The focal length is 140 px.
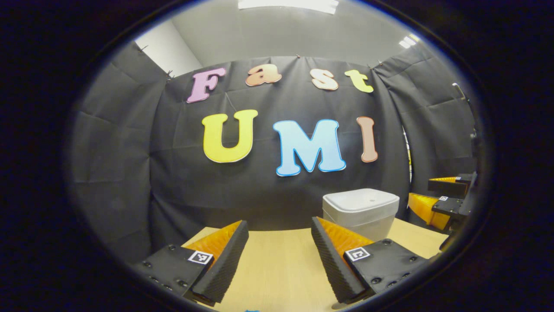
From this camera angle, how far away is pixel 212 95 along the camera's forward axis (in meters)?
0.76

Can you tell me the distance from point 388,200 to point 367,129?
22.55 inches

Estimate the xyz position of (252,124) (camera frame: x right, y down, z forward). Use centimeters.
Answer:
(-13.2, -22.0, 74.1)

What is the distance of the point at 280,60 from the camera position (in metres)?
0.75

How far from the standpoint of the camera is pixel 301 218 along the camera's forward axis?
71.4 centimetres

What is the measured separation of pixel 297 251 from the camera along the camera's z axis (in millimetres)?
477

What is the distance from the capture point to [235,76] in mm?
762

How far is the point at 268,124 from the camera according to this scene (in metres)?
0.74

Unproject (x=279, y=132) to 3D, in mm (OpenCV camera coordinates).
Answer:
(19, -161, 716)

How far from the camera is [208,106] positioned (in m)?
0.76

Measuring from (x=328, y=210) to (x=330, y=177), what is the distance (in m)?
0.33

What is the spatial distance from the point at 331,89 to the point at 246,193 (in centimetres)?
88.3

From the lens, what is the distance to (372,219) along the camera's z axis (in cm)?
27.5

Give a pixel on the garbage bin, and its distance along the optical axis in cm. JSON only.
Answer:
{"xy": [361, 212], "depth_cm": 27.7}

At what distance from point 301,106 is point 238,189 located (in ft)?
2.09
